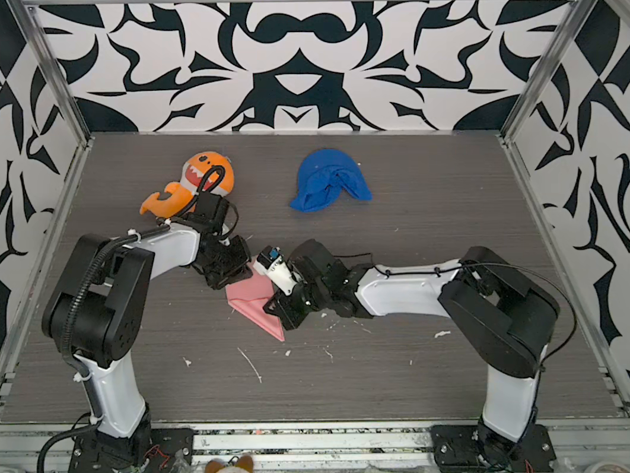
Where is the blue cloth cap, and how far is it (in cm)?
(322, 176), 107.3 cm
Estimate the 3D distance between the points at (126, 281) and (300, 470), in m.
0.484
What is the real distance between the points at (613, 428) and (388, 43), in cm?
88.5
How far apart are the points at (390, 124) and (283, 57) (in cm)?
37.7
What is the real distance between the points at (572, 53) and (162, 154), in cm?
105.8
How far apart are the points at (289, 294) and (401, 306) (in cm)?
25.6
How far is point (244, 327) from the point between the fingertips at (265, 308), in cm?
5.4
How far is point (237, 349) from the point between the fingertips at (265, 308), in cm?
9.5
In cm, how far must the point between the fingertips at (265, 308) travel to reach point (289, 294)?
10.5
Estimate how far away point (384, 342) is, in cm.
87.8
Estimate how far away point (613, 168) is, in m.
0.897
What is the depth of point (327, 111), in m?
1.236
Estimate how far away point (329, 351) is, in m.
0.869
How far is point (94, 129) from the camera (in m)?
1.284
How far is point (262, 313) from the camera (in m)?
0.903
